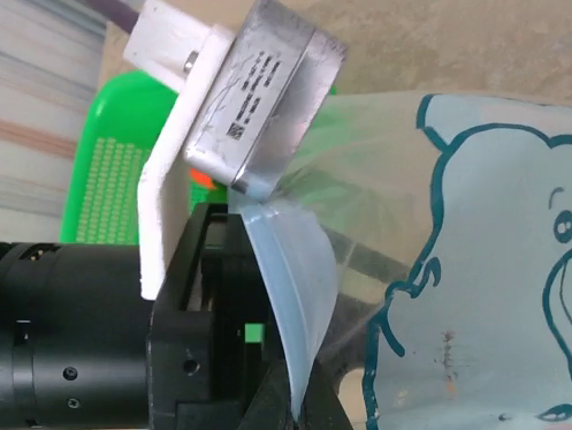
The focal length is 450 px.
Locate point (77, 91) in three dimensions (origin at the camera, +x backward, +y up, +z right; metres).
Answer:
(-0.812, 0.218, -0.370)

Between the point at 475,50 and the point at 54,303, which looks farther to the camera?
the point at 475,50

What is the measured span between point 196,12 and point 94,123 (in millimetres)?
212

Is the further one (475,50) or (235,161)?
(475,50)

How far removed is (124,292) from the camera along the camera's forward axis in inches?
4.73

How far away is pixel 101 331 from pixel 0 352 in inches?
1.01

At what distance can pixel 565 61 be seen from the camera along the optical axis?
12.30 inches

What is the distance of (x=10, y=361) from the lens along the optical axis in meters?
0.114

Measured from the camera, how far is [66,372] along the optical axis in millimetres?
116

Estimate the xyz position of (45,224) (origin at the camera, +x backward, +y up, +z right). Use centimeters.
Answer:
(-76.7, -1.6, -40.6)

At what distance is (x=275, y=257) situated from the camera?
0.099 meters

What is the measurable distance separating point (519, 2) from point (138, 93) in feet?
1.306

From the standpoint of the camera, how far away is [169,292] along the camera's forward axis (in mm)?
104

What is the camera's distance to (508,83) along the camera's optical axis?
0.335 meters

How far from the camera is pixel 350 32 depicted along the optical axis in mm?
441

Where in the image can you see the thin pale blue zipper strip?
[289,269]

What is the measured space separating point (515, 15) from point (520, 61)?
38 mm

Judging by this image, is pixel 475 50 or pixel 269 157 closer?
pixel 269 157
